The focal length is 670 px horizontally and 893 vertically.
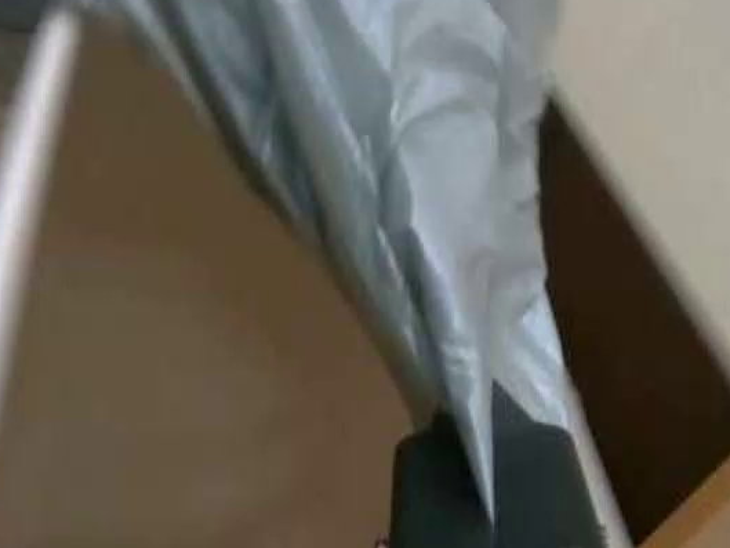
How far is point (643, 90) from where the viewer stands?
0.355m

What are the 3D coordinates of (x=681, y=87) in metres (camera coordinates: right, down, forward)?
(0.164, -0.072, 0.340)

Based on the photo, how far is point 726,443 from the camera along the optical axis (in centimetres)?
31.9

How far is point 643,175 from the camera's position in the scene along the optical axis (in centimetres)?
35.3

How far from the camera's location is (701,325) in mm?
331

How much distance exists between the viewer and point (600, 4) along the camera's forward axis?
37.9 cm

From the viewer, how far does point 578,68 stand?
0.389 m

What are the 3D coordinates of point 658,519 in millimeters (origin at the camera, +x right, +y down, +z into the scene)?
(160, 100, 345)

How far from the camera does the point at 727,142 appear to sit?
319mm

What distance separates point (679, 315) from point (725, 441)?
5.5 cm

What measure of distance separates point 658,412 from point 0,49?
0.542 m

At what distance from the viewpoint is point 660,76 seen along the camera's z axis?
0.348 metres

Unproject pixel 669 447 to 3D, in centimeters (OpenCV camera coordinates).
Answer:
(16.9, 7.2, 35.3)

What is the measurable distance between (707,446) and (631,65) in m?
0.159

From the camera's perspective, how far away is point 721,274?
1.040 ft
